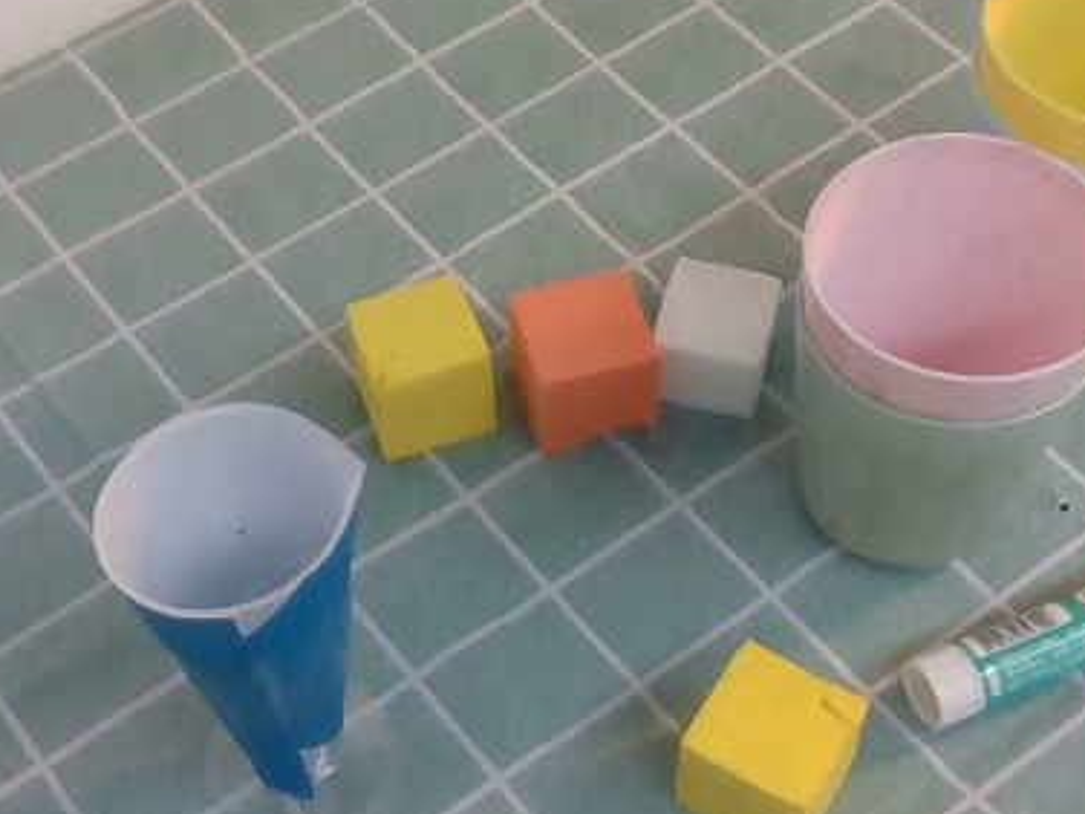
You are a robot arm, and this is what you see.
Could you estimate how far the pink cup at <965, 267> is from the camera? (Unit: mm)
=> Approx. 463 millimeters
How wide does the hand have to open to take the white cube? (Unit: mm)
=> Approx. 31 millimeters
